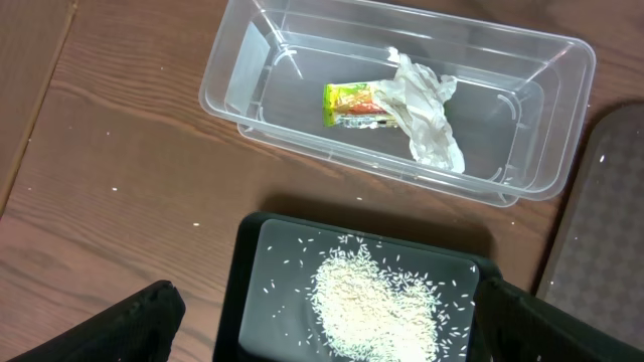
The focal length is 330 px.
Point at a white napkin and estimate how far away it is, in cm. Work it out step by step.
Position in the image: (413, 96)
Endpoints: (412, 63), (422, 163)
Span in pixels = √((422 − 412)² + (163 − 63)²) = 100 px
True span ≈ 10.1 cm
Distance from the camera = focal length × true span / span in pixels = 330 × 10.1 / 100 = 33.3 cm
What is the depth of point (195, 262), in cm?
40.6
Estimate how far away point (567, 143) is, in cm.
24.9
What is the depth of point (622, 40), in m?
0.34
